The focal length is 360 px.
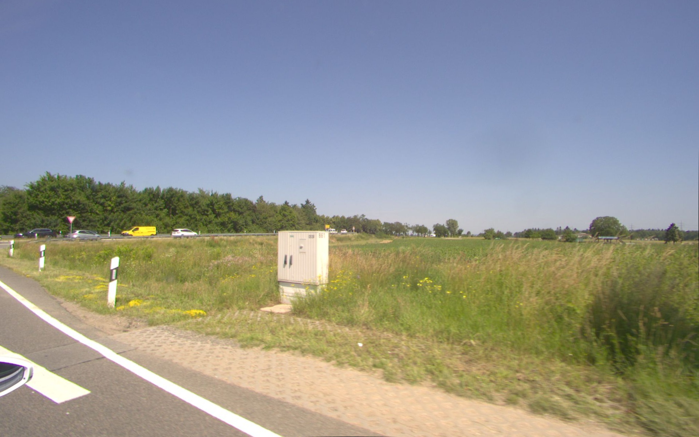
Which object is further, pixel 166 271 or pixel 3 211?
pixel 3 211

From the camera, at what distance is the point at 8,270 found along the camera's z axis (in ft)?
42.9

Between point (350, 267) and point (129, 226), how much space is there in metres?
68.9

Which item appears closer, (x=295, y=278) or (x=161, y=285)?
(x=295, y=278)

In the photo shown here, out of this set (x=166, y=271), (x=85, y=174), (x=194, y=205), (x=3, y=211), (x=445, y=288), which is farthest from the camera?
(x=194, y=205)

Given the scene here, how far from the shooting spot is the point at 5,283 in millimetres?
9886

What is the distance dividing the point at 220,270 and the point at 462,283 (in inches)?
320

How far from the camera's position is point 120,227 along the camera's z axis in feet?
210

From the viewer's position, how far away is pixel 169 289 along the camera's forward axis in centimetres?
910

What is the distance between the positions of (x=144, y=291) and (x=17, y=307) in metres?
2.35

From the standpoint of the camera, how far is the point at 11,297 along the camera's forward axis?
7.86 m

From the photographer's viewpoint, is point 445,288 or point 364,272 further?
point 364,272

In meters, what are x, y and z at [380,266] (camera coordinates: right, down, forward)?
(0.76, 0.97, 8.73)

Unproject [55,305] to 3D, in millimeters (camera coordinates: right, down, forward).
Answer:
(-5876, 1543, 7140)

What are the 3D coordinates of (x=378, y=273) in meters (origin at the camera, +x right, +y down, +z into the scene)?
(0.64, 1.07, 8.18)

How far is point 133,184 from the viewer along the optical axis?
234ft

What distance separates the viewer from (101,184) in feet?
215

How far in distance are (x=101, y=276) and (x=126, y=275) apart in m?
1.17

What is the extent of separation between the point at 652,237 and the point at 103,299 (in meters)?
11.3

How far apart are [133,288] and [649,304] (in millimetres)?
10891

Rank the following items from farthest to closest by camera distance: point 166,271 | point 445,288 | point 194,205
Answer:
1. point 194,205
2. point 166,271
3. point 445,288

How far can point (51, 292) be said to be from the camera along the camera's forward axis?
28.4 feet

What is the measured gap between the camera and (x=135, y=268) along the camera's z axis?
38.9ft
